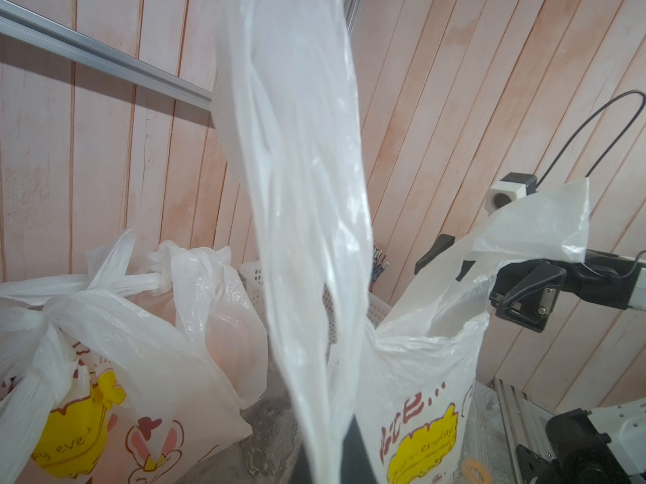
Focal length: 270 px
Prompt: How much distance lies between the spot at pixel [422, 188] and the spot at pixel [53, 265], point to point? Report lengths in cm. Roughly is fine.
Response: 75

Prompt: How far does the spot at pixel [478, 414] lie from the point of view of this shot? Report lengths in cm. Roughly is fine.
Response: 55

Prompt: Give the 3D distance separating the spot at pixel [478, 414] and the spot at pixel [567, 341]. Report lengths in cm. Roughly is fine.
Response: 30

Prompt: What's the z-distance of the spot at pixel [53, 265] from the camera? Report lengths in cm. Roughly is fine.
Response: 42

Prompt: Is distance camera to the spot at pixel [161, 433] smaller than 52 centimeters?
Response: yes

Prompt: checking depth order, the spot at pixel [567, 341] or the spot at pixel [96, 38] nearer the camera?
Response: spot at pixel [96, 38]

